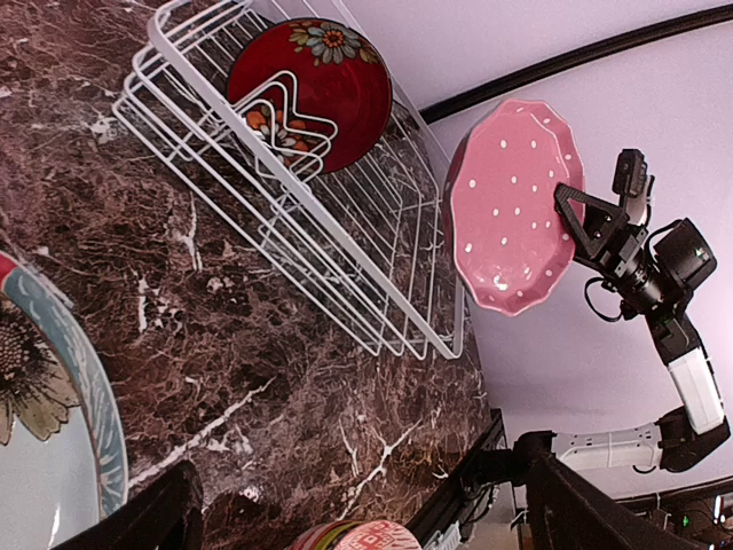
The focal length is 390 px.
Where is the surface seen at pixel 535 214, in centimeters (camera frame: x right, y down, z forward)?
(16.9, -5.8, 34.2)

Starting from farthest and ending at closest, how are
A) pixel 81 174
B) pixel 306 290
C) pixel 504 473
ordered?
pixel 504 473, pixel 306 290, pixel 81 174

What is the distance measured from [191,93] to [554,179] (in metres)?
0.36

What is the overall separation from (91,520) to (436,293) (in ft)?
2.00

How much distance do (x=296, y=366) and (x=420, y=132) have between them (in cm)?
67.1

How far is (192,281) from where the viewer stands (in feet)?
0.97

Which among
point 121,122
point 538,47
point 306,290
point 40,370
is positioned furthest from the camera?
point 538,47

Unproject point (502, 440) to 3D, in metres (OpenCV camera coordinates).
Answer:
(0.332, 0.373, 0.803)

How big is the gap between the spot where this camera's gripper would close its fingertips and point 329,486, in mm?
306

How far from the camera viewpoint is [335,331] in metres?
0.43

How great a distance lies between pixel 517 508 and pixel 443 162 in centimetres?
87.2

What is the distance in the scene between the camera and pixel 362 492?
0.39 metres

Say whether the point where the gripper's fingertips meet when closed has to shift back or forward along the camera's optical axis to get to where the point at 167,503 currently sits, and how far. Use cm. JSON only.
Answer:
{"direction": "back", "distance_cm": 2.0}

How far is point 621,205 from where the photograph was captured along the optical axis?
0.36 m

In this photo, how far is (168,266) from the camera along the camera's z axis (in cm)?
27.8

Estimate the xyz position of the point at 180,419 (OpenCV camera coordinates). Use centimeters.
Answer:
(-12.8, 10.4, 25.3)

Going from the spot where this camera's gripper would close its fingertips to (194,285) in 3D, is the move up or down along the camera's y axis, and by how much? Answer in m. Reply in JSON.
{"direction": "up", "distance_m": 0.047}

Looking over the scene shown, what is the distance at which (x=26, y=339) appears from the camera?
0.15 meters

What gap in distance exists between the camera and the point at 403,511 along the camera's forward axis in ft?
1.45

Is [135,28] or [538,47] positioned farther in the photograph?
[538,47]

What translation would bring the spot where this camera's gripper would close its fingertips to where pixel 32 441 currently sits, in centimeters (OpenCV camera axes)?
(-17.1, 3.2, 5.1)

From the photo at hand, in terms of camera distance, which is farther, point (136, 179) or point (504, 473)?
point (504, 473)

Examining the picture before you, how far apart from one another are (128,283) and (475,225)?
0.27 m

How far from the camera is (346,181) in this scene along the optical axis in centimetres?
52.2

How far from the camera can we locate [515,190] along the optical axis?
0.32 meters

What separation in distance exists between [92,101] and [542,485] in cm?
35.6

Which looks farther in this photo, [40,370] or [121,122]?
[121,122]
